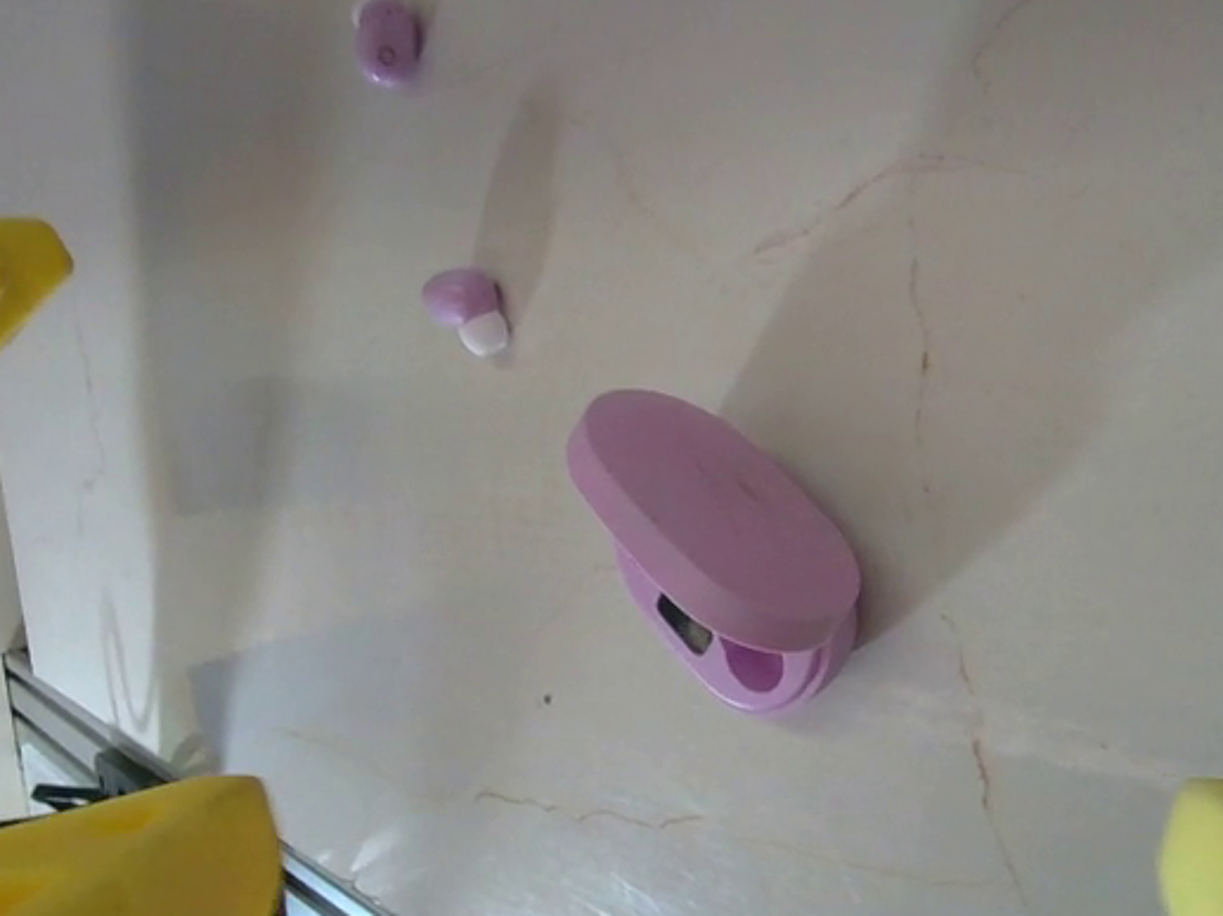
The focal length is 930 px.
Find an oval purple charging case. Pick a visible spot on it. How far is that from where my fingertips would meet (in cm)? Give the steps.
Where the fingertips would meet: pixel (720, 824), depth ≈ 9.4 cm
Oval purple charging case: pixel (741, 573), depth ≈ 14.5 cm
Forward = object depth − fingertip depth = 14.5 − 9.4 = 5.1 cm
Right of the fingertips ≈ 0.4 cm
Down from the fingertips ≈ -2.1 cm
Distance = √(forward² + right² + down²) = √(5.1² + 0.4² + (-2.1)²) = 5.5 cm
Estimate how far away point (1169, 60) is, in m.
0.14
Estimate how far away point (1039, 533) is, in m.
0.16
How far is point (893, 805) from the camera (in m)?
0.19
